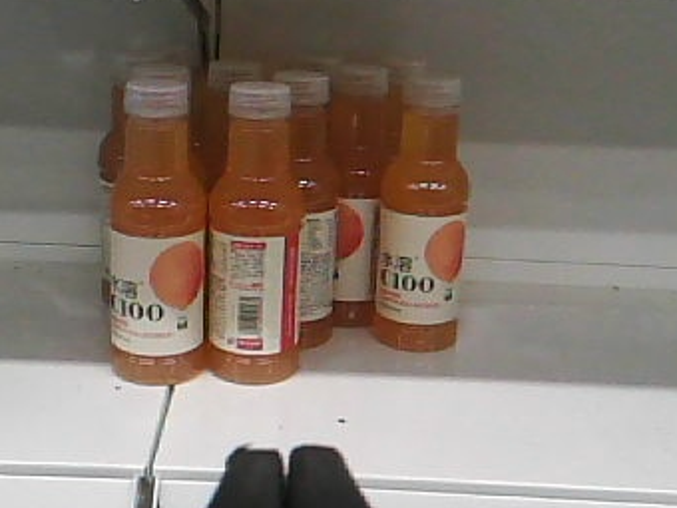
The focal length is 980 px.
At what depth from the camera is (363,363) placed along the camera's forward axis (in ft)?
2.309

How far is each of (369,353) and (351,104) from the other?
0.603 feet

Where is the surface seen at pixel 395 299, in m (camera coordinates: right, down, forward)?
(0.041, 0.034, 0.723)

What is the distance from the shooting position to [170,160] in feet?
2.024

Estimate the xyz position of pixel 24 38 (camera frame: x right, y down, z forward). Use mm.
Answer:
(-261, -179, 811)

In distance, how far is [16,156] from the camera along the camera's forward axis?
839 mm

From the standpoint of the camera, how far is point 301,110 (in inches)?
26.19

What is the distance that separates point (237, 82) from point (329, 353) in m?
0.204

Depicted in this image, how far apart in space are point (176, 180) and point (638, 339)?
38.8 centimetres

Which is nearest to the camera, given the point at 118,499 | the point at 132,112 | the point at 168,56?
the point at 118,499

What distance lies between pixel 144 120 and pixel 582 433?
0.336 m

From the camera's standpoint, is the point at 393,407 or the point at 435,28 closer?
the point at 393,407

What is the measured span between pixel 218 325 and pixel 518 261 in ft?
1.097

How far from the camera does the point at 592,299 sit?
2.802 feet

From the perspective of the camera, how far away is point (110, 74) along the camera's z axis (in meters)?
0.824

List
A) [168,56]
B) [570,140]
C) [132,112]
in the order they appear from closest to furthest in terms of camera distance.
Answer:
[132,112] < [168,56] < [570,140]

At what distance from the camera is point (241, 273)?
632 millimetres

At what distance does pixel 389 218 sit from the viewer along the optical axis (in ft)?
2.328

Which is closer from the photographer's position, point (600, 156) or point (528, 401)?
point (528, 401)

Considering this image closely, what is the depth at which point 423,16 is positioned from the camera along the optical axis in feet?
2.699

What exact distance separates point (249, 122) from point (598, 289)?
1.329 feet

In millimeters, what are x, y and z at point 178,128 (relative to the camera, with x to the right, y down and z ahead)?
(-100, -78, 612)
